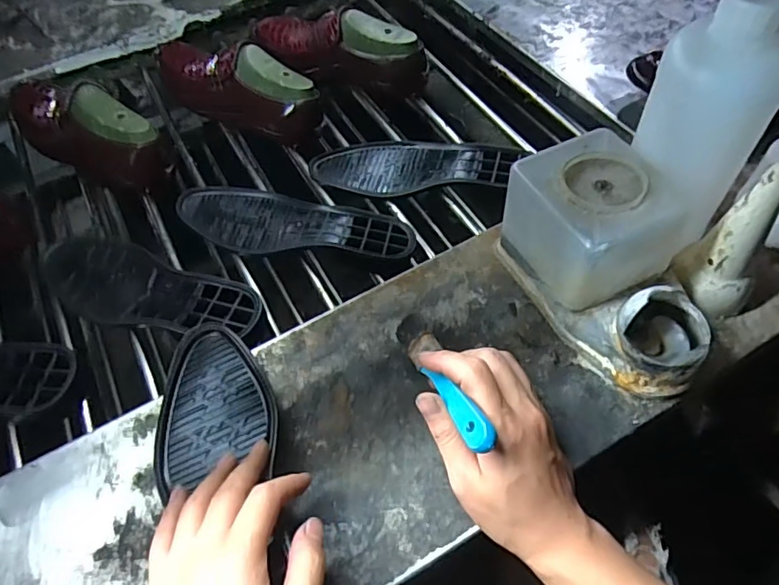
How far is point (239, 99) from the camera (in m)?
0.693
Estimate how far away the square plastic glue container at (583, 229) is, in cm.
45.4
